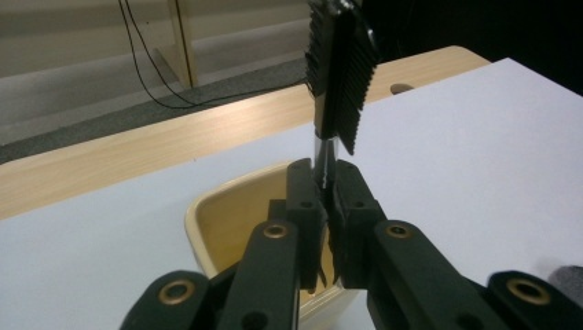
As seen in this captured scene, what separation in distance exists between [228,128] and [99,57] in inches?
42.72

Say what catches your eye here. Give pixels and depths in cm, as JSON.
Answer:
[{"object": "comb", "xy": [337, 76], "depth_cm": 7.4}]

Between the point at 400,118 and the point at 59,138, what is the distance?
1.404 metres

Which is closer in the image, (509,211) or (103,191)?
(103,191)

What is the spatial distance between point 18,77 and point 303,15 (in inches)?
49.97

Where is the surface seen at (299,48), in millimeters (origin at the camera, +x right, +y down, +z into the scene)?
(41, -697, 1789)

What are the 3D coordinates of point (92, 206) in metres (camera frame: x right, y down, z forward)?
(-0.183, 0.039, 0.271)

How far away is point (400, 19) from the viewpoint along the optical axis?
136.0 cm

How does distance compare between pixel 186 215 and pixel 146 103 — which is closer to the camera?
pixel 186 215

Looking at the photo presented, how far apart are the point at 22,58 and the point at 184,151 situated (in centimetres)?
111.2

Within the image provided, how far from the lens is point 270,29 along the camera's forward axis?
5.109 ft

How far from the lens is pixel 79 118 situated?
4.292 feet

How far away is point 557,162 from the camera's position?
14.67 inches

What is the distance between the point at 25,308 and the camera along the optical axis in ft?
0.698

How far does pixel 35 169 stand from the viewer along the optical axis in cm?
31.9

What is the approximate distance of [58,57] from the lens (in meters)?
1.083

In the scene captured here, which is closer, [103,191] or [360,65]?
[360,65]

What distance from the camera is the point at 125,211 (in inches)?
10.70
